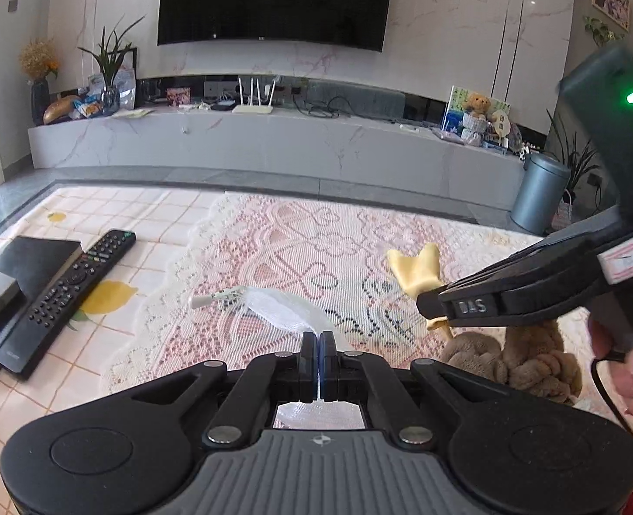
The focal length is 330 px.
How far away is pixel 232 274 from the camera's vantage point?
324 mm

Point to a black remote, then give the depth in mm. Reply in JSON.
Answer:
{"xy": [71, 294], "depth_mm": 251}

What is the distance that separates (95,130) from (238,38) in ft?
3.147

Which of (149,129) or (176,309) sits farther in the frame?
(149,129)

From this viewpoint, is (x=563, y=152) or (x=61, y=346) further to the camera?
(x=563, y=152)

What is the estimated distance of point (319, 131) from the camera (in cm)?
147.5

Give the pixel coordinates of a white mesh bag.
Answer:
(276, 304)

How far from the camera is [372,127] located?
4.782 feet

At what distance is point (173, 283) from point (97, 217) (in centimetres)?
20.9

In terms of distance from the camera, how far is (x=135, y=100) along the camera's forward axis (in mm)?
1604

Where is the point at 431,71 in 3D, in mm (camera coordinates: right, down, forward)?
(615, -1001, 1467)

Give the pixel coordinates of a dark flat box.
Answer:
(36,256)

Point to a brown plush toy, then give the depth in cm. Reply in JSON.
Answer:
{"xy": [516, 359], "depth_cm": 18.7}

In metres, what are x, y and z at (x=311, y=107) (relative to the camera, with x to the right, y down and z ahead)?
(-0.027, -0.803, 1.620)

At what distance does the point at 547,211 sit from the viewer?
4.494 ft

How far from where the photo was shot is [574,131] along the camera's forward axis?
4.920ft

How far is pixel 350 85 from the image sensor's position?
1.565 metres

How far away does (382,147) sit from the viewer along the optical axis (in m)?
1.499

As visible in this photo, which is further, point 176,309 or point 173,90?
point 173,90

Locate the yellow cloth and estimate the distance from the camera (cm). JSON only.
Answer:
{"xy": [416, 269], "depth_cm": 22.7}

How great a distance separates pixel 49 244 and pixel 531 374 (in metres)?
0.514

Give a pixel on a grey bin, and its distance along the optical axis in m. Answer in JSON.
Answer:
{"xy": [538, 193], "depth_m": 1.354}

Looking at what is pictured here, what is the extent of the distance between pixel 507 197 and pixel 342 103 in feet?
3.460
